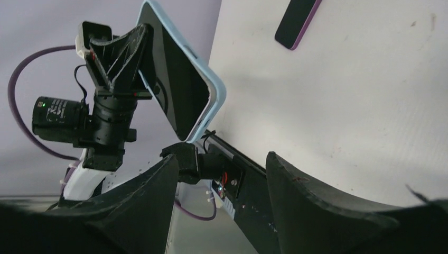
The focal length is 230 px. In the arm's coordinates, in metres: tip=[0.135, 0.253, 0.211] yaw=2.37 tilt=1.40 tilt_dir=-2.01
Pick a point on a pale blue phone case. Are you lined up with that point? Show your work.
Pale blue phone case: at (196, 61)
Where the gripper would land if lowered vertically: (393, 172)
Offset right in the picture ≈ -0.024 m
Offset up in the picture ≈ 0.084 m
Picture right, in the arm's axes = (cos(yaw), sin(yaw)) = (cos(2.37), sin(2.37)) = (-0.717, 0.697)
Picture up, in the arm's axes = (-sin(yaw), cos(yaw)) = (-0.697, -0.717)
Move = offset right · picture right + offset up · picture up = -0.024 · (-0.717, 0.697) + 0.084 · (-0.697, -0.717) = (-0.041, -0.077) m
New position = tip + move = (0.135, 0.253) + (-0.041, -0.077) = (0.094, 0.176) m
Length of the move = √((-0.041)² + (-0.077)²) = 0.087 m
Lined up (within 0.02 m)? 0.087 ≥ 0.02, so no
